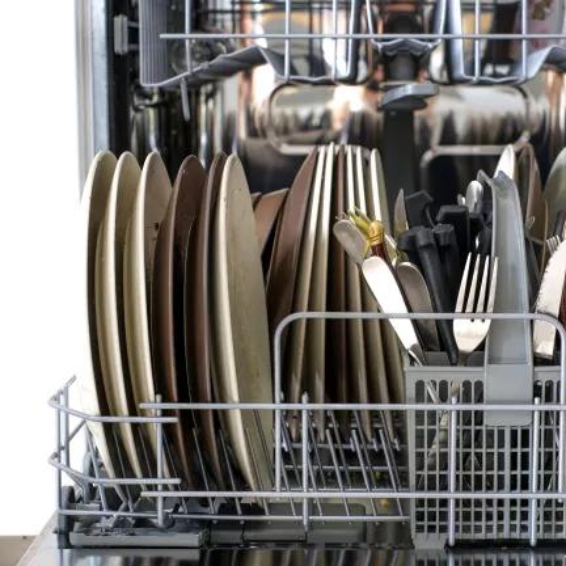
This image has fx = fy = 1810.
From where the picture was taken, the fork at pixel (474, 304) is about 1.35 metres away.
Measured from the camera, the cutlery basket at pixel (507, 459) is 1.32 metres away.
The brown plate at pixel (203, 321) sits 1.34 metres from the camera.
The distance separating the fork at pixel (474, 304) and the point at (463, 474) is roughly 0.13 metres.
